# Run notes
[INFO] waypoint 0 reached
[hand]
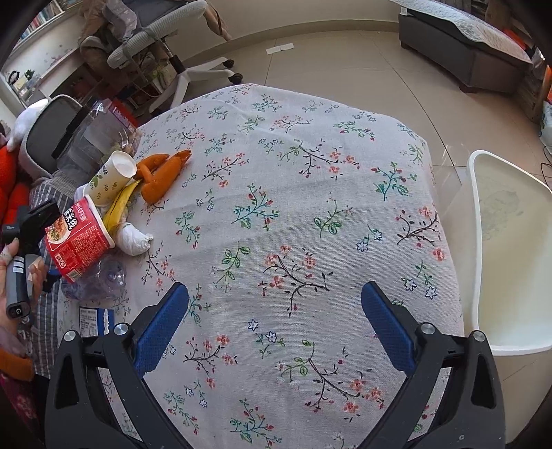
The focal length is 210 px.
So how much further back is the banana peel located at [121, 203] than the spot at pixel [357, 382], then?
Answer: 11.4 cm
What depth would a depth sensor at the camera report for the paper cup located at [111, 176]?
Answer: 22.5 cm
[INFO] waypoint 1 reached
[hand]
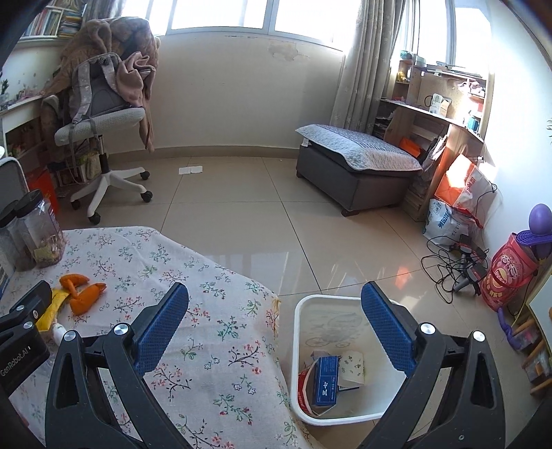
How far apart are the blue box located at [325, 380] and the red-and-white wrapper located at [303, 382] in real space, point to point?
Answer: 4.5 cm
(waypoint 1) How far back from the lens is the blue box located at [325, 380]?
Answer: 32.3 cm
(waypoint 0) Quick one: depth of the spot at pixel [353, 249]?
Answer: 14.8 cm
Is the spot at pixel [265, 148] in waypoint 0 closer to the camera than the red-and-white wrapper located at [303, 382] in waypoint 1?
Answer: yes
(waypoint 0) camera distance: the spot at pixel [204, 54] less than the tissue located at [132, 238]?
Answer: no
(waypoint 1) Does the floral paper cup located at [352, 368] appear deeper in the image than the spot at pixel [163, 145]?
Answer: no
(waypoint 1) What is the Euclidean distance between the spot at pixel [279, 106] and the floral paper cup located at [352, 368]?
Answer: 168.3 cm
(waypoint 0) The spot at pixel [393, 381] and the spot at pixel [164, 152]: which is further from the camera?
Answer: the spot at pixel [164, 152]
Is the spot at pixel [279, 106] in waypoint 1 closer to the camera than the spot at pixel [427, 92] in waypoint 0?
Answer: no
